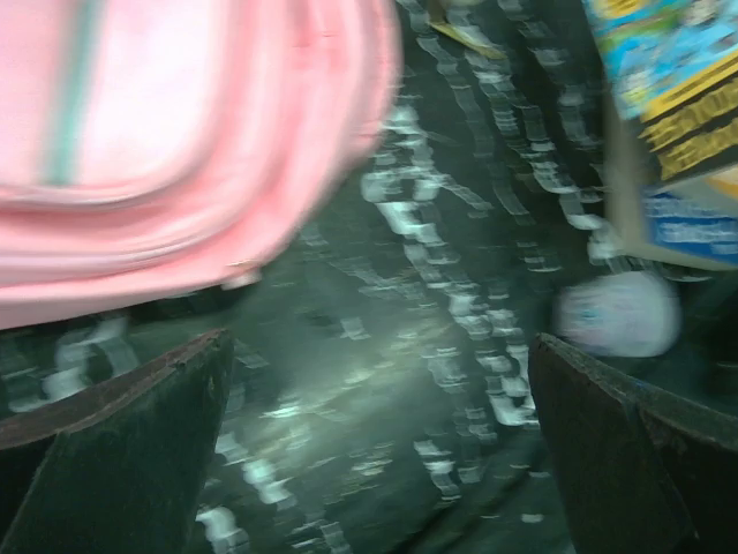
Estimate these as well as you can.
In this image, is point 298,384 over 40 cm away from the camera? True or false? False
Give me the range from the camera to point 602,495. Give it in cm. Approximately 9.7 cm
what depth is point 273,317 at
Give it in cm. Approximately 30.4 cm
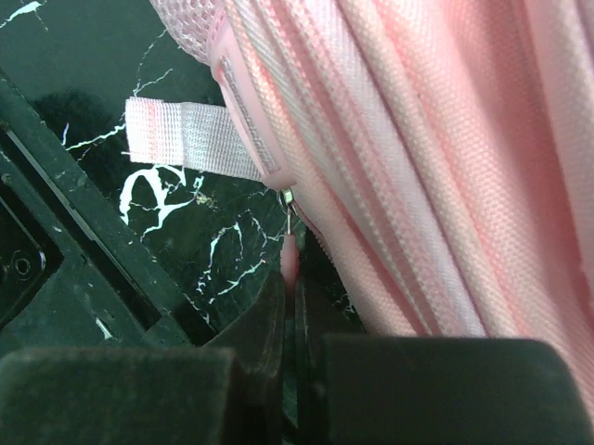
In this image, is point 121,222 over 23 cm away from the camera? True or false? False
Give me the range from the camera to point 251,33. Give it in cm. Approximately 9.6 cm
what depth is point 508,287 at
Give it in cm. Approximately 9.8 cm
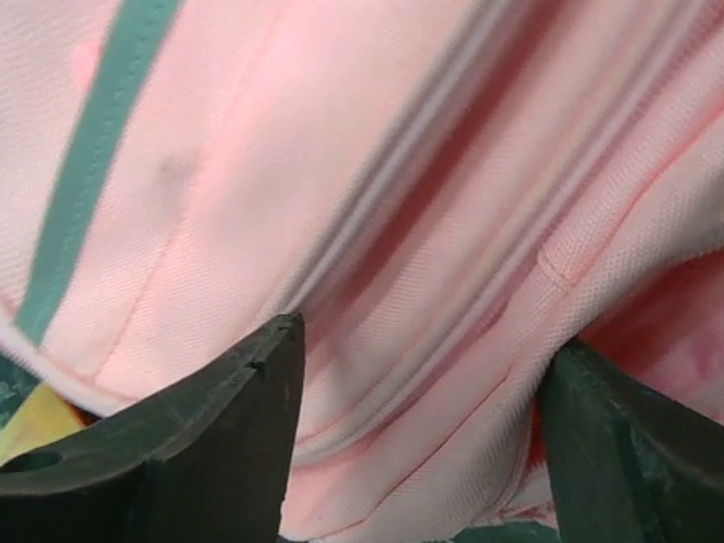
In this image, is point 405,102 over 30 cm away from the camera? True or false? False
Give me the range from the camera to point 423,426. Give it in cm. Approximately 14.1 cm
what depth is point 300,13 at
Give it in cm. Approximately 13.6 cm
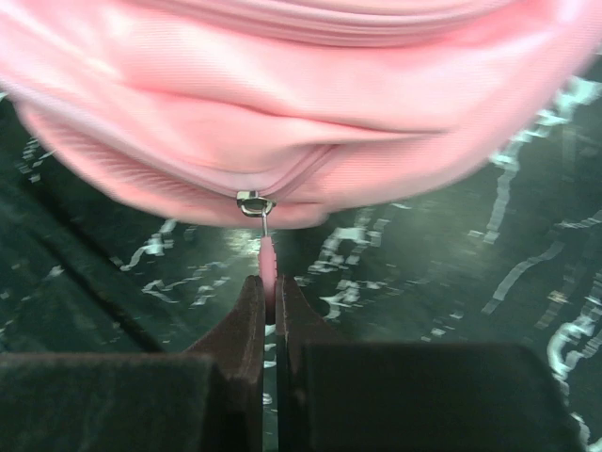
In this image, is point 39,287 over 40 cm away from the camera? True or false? False
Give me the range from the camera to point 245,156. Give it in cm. Approximately 13.9 cm
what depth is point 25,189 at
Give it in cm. Approximately 22.8 cm
